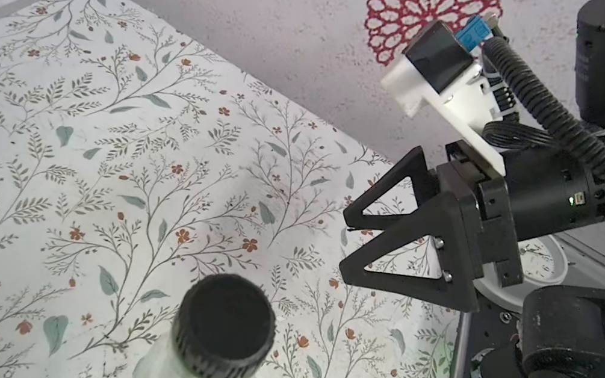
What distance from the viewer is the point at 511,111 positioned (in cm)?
25.4

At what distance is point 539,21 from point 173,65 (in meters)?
0.477

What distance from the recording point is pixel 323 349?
39.8 cm

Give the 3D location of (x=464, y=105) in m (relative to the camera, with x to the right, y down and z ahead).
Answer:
(0.094, -0.045, 0.250)

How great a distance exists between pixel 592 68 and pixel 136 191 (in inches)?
15.70

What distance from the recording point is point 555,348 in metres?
0.335

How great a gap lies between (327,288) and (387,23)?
0.361m

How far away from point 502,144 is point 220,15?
1.774 ft

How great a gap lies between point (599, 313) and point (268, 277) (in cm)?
29.7

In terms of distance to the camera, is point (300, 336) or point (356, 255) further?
point (300, 336)

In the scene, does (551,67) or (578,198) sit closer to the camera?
(578,198)

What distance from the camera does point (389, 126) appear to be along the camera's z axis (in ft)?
2.228

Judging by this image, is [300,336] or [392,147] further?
[392,147]

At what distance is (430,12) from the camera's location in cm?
56.8

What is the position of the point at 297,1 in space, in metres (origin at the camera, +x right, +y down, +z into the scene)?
(-0.011, -0.253, 0.617)

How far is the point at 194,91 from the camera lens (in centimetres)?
56.9

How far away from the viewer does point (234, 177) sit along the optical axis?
0.498 m

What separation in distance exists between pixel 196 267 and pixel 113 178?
5.37 inches

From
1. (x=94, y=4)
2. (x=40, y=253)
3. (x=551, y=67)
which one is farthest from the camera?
(x=94, y=4)

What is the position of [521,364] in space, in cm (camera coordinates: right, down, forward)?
(19.3, 14.8, 36.2)

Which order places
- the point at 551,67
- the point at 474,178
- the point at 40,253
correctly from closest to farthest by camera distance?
the point at 474,178, the point at 40,253, the point at 551,67

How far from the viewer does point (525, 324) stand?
0.366 meters

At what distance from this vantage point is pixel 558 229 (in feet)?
0.817
